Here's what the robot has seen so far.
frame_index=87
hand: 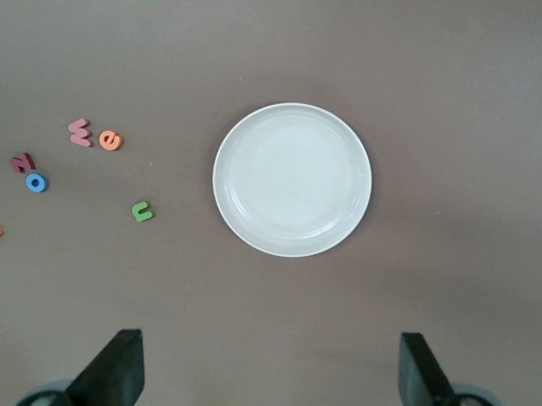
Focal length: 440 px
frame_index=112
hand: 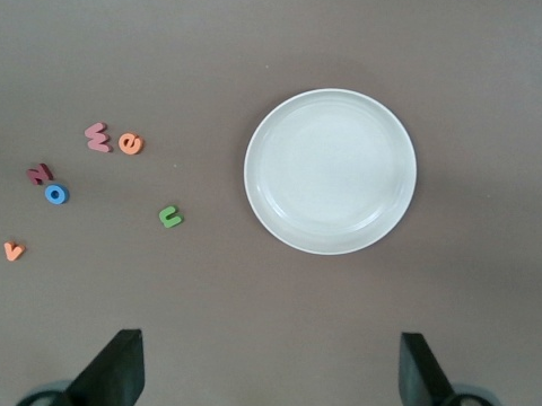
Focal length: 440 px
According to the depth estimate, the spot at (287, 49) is 49 cm from the camera.
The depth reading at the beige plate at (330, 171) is 52 cm.
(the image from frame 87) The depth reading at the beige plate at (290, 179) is 56 cm.
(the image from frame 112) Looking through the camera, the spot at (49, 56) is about 52 cm away.
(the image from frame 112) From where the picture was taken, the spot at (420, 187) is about 52 cm away.
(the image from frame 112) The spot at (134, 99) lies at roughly 52 cm from the camera.
